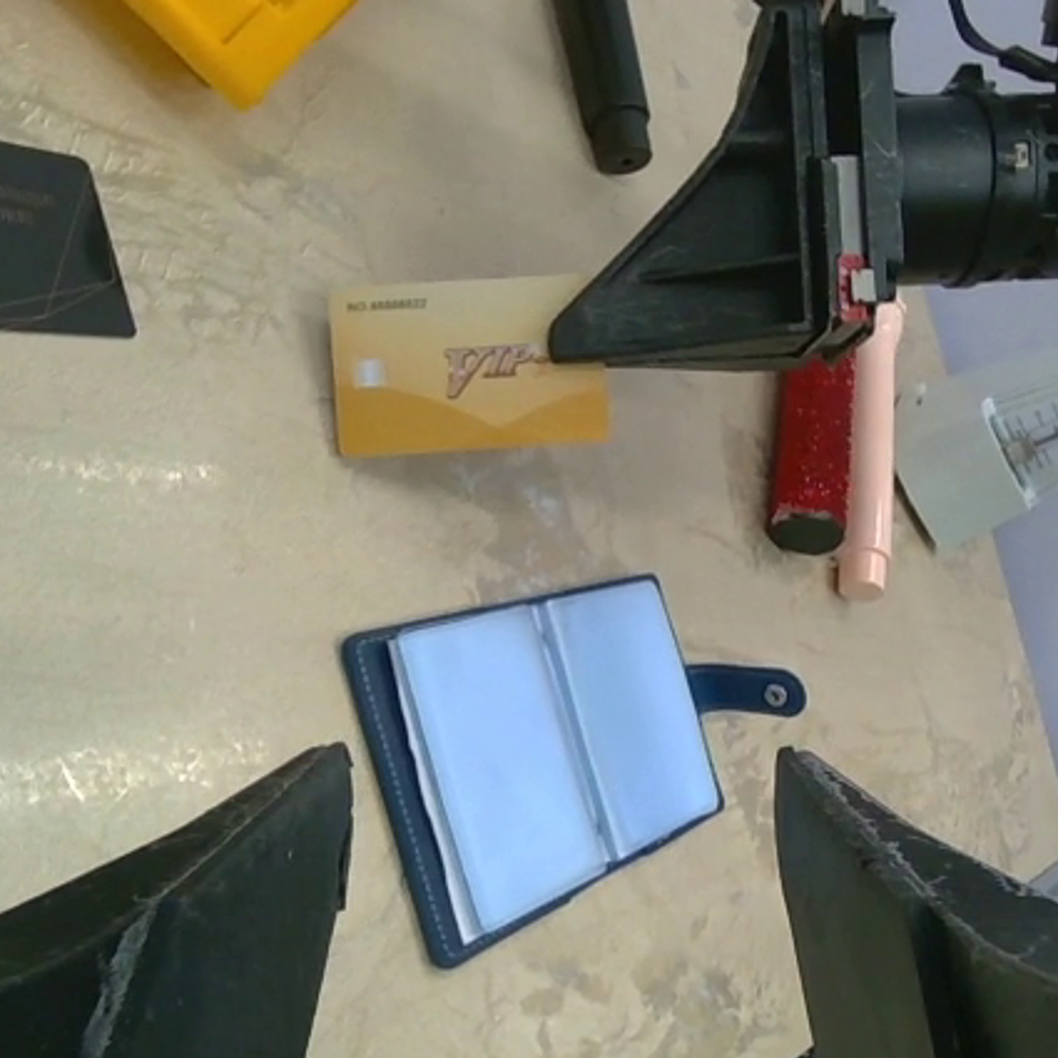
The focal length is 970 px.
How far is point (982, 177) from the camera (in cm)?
28.5
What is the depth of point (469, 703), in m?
0.31
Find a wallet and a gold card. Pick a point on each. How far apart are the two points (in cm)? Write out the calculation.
Wallet: at (533, 733), depth ~ 32.7 cm
Gold card: at (439, 362), depth ~ 30.4 cm
Difference in the image plane ~ 12.2 cm
Depth difference = 32.7 - 30.4 = 2.3 cm
Distance = sqrt(difference in the image plane**2 + depth difference**2) = sqrt(12.2**2 + 2.3**2) = 12.4 cm
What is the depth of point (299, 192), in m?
0.32
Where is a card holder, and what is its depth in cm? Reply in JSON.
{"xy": [723, 685], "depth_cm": 40.6}
